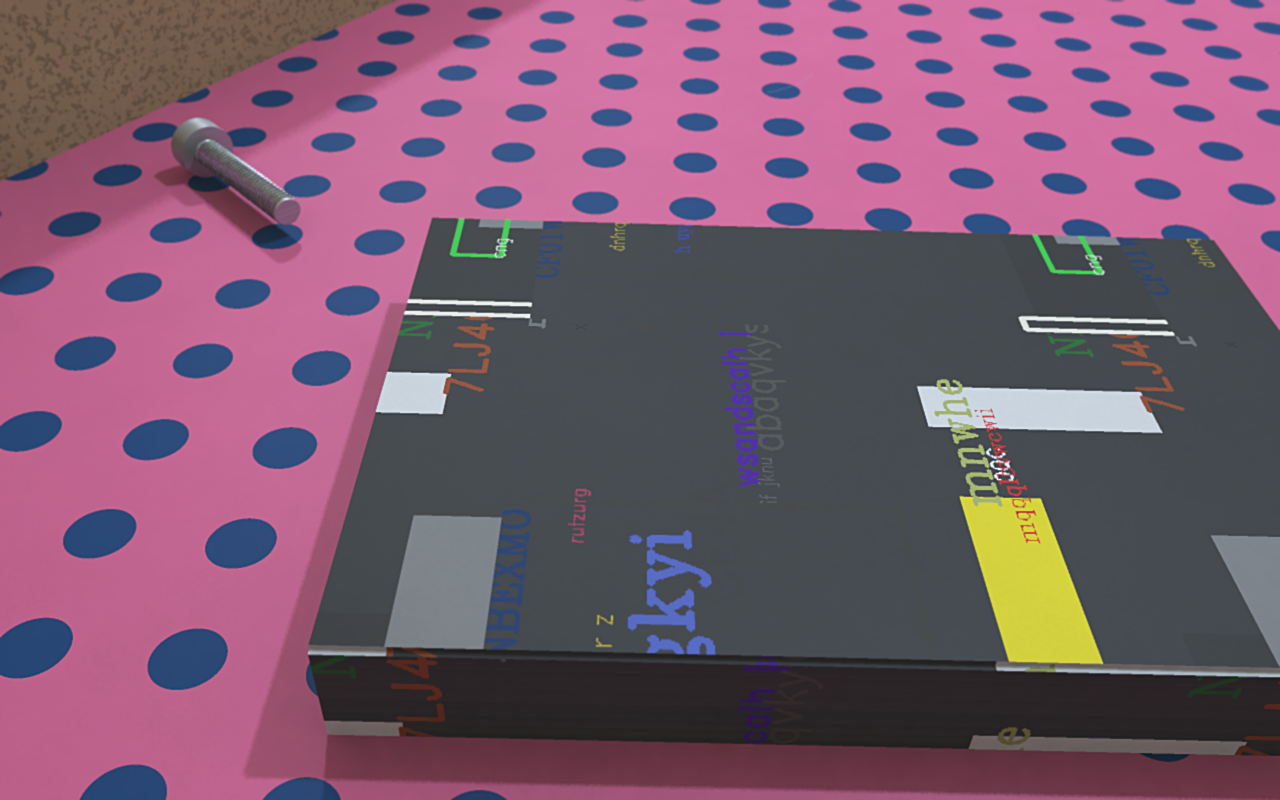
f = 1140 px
The camera sees the book at 816,494 at a depth of 20.4 centimeters.
The front-to-back separation from point 557,490 back to the bolt at 218,160 is 11.5 centimeters.
Measured from the camera, point 1270,355 is 24.1 centimeters away.
Point 925,552 sits 19.4 centimeters from the camera.
